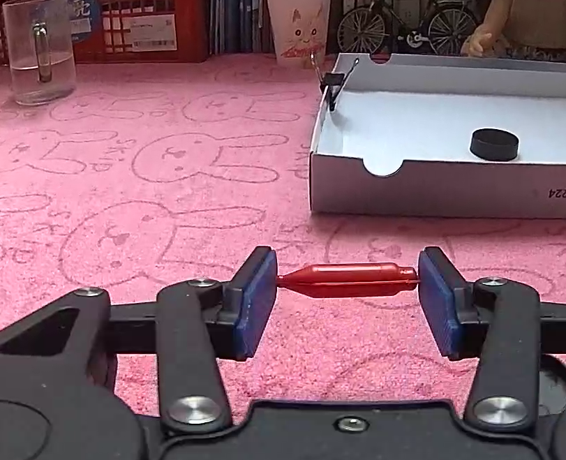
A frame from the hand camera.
Is the point at (364, 117) at a shallower depth than the point at (356, 194)? Answer in JSON. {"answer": false}
Is the point at (340, 123) at a shallower depth than the point at (218, 243)? Answer in JSON. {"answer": false}
Is the point at (370, 394) at a shallower depth than the point at (276, 236)? Answer in JSON. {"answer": true}
What's the length of the vector from the point at (306, 214) to the point at (364, 117)? Measure in inches. Answer in JSON. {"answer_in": 5.8}
The point at (356, 194) is how far from the point at (276, 236)? Measure in inches. Answer in JSON. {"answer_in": 1.9}
Estimate the distance between the camera and the point at (306, 214). Measure in inches. Answer in JSON. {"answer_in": 11.3}
Let me check the distance from the point at (218, 243) to the point at (370, 394). Measure in inches. Answer in JSON. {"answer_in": 4.7}
